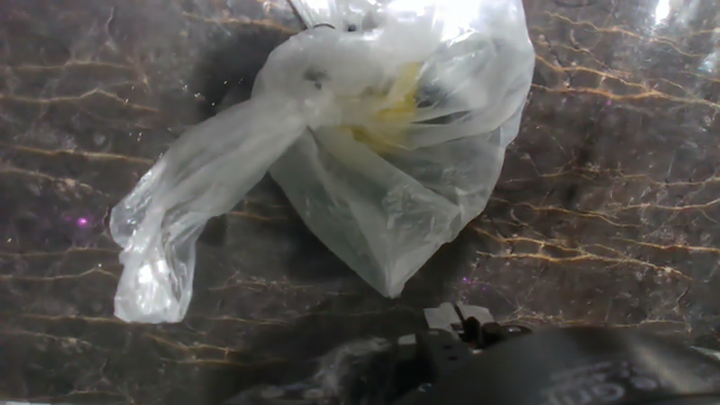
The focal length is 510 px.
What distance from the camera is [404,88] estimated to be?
0.970 ft

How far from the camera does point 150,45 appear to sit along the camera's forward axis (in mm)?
358

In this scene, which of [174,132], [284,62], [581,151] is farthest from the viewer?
[581,151]

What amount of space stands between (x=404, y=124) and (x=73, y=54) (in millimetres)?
237

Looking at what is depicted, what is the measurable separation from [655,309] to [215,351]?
41.4 cm

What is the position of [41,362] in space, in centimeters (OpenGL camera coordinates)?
(-28.7, -13.8, -44.9)

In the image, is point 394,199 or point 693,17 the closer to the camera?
point 394,199

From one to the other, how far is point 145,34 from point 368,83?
0.177 m

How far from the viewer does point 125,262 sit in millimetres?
240

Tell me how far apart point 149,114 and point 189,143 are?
13.5cm

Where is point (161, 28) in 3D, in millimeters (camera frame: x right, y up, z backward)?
(-143, 123, -355)

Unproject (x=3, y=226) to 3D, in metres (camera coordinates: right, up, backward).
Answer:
(-0.284, -0.016, -0.398)

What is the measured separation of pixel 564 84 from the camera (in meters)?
0.397

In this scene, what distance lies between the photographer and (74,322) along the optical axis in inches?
17.19

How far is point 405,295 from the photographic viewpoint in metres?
0.459

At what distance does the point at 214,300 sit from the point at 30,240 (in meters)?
0.150

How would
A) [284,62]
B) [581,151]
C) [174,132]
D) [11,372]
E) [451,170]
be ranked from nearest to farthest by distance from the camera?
[284,62]
[451,170]
[174,132]
[581,151]
[11,372]

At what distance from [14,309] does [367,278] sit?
320 mm

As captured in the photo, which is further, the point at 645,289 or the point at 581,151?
the point at 645,289

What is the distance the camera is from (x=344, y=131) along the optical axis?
1.013 ft

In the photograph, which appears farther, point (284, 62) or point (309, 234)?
point (309, 234)

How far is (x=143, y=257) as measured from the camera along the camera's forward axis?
0.809 feet

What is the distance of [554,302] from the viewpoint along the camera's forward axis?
0.475 meters
